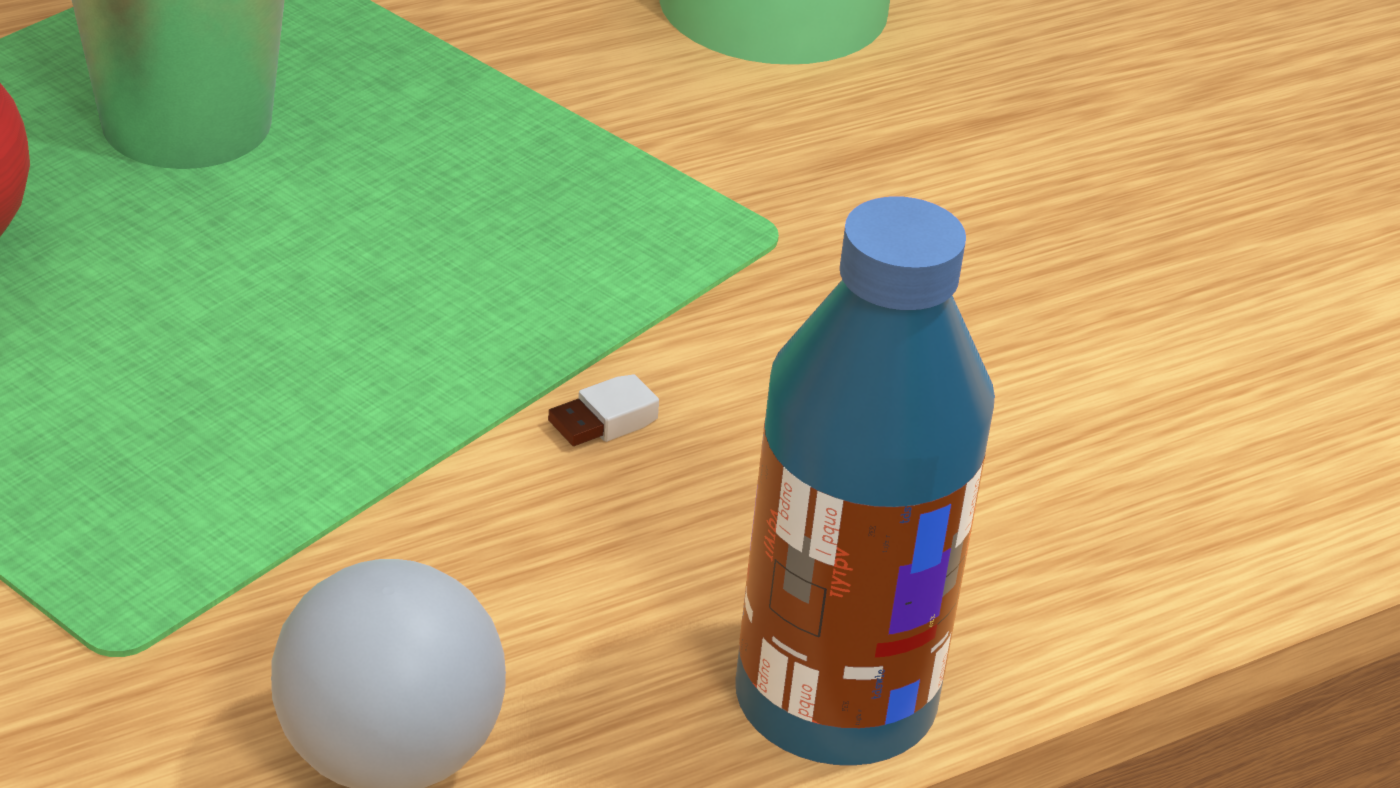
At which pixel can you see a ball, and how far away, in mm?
[388, 675], 657 mm

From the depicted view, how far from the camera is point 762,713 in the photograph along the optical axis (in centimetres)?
71.9

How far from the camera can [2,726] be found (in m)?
0.706

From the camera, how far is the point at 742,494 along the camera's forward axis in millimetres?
802

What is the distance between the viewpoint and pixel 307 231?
0.889 metres

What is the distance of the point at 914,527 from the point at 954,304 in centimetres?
5.9

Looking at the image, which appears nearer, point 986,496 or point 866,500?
point 866,500

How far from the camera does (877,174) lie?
94.5 centimetres

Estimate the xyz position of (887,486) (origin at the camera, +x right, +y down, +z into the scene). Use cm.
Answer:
(4.7, 2.3, 65.2)

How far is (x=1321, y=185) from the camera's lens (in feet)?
3.153

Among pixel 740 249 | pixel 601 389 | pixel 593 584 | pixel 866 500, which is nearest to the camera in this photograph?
pixel 866 500

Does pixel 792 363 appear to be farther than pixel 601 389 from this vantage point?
No

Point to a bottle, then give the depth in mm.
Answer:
(866, 497), 655 mm

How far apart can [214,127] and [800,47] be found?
231mm

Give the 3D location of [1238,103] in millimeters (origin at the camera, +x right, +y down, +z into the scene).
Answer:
(208, -112, 1001)

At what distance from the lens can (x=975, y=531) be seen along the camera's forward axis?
79.7 cm

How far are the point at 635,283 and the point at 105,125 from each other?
0.200 meters

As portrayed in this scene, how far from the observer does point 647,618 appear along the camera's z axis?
0.757 metres

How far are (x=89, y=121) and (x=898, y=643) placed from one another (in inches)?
15.71
